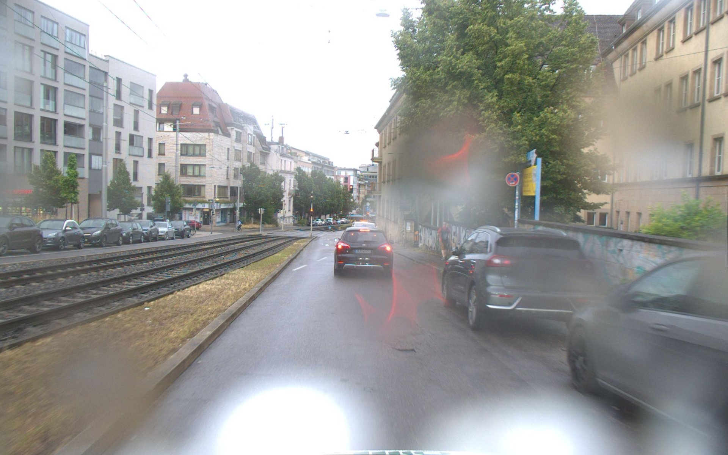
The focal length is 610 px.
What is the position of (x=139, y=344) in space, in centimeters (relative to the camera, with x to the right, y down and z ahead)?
(-265, 132, 704)

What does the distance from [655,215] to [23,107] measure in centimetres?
5535

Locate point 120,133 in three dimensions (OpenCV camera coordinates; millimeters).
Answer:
(-28231, -9731, 69197)

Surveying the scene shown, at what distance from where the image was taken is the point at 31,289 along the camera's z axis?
12.6 metres

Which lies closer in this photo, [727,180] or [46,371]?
[46,371]

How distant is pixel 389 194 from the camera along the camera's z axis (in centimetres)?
6429

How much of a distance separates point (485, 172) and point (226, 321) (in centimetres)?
1742

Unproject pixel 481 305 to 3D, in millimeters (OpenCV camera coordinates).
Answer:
(1651, 1153, 9057)

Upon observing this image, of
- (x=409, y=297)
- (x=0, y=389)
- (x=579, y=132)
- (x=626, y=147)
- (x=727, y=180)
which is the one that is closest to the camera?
(x=0, y=389)

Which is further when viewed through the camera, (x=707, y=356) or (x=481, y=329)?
(x=481, y=329)

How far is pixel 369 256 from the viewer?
17.7 meters

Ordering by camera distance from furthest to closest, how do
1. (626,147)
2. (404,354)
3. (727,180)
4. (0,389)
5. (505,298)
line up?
(626,147), (727,180), (505,298), (404,354), (0,389)

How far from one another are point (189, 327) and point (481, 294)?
4094mm

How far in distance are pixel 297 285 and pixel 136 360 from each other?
9.08m

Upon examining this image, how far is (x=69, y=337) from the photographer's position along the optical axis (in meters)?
6.80

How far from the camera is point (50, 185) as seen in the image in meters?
45.7

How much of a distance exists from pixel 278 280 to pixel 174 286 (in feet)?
12.1

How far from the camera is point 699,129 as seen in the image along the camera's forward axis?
3331cm

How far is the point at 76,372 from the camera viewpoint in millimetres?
5470

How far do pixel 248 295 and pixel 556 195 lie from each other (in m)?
17.5

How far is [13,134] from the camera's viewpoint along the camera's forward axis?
52.2 metres

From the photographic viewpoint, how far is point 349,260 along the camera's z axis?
1772cm

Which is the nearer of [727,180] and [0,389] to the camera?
[0,389]
